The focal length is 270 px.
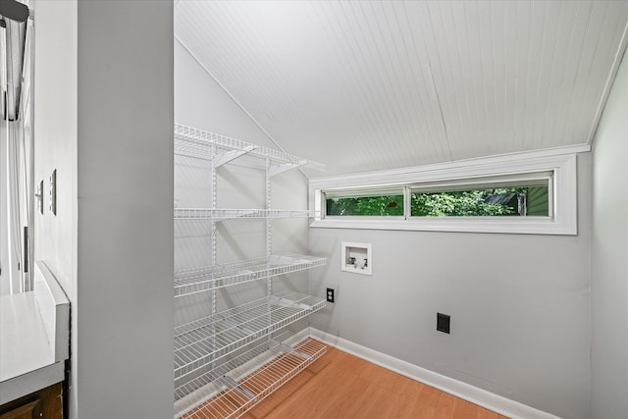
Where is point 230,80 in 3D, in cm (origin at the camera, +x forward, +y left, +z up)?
(175, 55, 85)

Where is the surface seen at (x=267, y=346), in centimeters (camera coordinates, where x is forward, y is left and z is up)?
(213, 37, -110)

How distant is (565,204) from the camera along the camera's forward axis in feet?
4.84

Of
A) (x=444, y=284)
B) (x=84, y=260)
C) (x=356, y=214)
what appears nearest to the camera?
(x=84, y=260)

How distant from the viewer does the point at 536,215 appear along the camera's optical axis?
1637 mm

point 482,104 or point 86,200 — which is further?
point 482,104

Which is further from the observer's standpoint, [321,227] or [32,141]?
[321,227]

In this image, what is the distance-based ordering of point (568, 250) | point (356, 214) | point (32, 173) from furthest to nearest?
point (356, 214), point (568, 250), point (32, 173)

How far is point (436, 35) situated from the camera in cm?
112

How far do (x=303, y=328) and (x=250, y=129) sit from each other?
182 cm

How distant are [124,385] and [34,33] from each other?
124 centimetres

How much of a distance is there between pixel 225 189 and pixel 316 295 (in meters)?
1.33

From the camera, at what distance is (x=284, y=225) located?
2.31 m

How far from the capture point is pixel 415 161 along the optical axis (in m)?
1.92

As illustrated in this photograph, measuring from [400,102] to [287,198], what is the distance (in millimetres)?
1237

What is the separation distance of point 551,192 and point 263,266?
1887 millimetres

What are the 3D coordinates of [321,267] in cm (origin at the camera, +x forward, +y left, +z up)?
(249, -7, -54)

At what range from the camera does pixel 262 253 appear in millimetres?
2119

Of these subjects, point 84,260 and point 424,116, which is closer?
point 84,260

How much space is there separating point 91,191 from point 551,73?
165 centimetres

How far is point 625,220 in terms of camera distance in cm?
92

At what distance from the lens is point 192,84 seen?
1.67 m

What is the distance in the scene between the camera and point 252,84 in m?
1.73
